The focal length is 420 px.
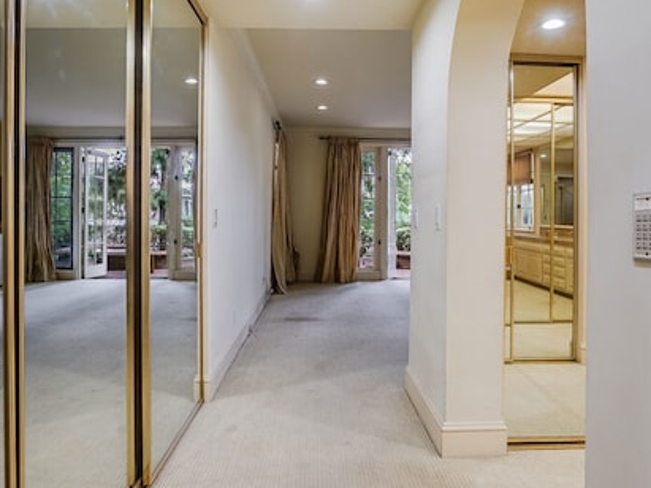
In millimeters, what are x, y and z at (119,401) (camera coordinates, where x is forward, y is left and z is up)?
(1973, 923, -701)

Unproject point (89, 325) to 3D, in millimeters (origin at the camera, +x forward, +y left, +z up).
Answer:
(2020, 1094, -372)

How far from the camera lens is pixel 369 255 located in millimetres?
7213

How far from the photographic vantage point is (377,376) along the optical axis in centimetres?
309

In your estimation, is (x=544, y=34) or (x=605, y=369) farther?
(x=544, y=34)

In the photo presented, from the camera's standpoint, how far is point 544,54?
124 inches

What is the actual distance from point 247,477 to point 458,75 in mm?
2055

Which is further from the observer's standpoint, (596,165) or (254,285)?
(254,285)

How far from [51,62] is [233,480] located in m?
1.78

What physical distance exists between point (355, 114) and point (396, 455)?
485 centimetres

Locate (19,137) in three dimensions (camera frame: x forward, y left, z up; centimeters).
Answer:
(109, 78, 28)

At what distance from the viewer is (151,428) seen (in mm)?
1983

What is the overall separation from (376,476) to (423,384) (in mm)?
653

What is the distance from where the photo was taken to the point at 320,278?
278 inches

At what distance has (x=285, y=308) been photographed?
5257 mm

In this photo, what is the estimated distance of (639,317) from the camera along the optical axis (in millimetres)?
804

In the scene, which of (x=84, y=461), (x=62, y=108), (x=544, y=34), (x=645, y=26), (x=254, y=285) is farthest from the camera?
(x=254, y=285)

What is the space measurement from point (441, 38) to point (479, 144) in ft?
1.91

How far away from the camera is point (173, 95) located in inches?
90.9

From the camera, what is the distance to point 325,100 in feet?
17.4

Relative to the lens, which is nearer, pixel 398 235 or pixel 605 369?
pixel 605 369

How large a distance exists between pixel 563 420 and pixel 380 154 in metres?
5.27

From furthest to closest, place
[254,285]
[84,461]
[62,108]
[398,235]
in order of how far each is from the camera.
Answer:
[398,235] > [254,285] > [84,461] > [62,108]
